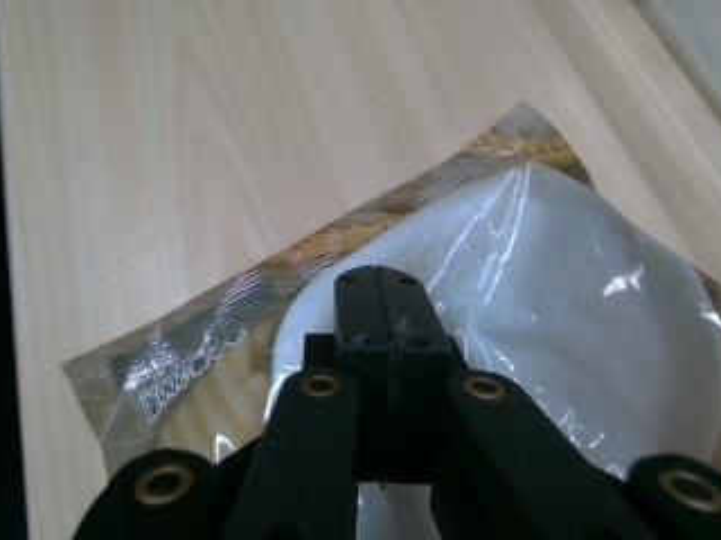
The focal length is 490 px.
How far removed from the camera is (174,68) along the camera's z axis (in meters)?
0.172

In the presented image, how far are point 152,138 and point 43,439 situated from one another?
0.099 meters

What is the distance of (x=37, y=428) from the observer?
12.7 centimetres

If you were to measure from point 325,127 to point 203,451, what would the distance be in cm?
10.7

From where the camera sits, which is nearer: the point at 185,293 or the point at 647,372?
the point at 647,372

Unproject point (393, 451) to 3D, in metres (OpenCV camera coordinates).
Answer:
(0.005, 0.029, 0.078)

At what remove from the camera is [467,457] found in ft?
0.211

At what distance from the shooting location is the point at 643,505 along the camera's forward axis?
0.057 m

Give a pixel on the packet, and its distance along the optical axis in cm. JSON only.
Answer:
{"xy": [577, 293], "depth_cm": 12.1}

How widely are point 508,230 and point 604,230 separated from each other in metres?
0.023

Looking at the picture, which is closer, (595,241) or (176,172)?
(595,241)

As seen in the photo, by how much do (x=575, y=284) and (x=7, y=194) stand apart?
6.87 inches

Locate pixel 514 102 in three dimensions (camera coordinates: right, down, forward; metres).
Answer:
(0.051, -0.056, 0.166)

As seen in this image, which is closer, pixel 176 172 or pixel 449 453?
pixel 449 453

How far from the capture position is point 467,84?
0.169 metres

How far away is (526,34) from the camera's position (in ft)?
0.578

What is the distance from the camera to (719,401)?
10.8cm

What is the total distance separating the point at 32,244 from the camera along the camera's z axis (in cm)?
14.7
